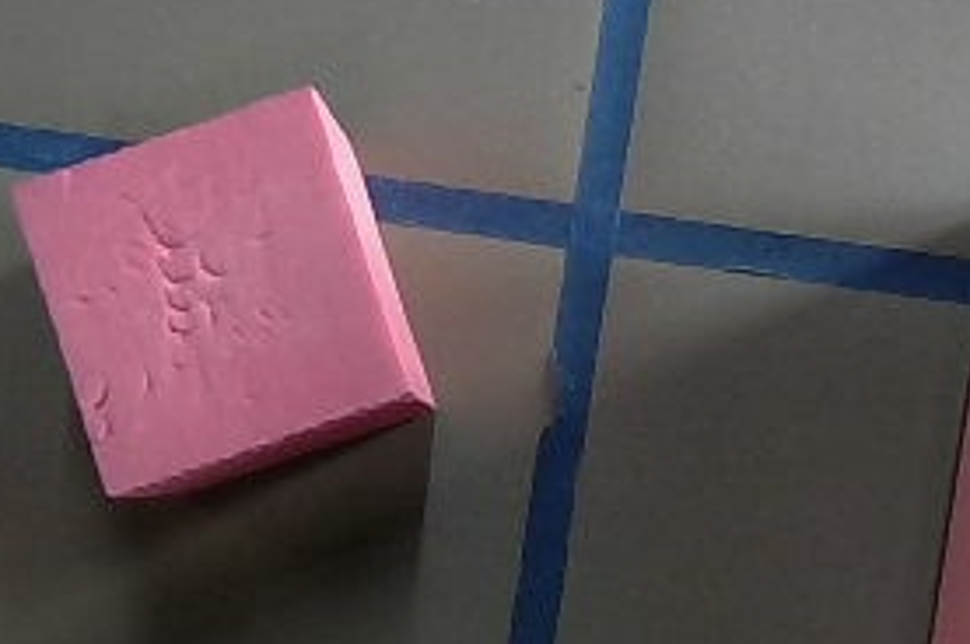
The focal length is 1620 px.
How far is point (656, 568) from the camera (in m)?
0.355
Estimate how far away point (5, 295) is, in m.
0.360
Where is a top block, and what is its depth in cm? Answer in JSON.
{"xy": [211, 267], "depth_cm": 30.1}
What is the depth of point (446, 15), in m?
0.361
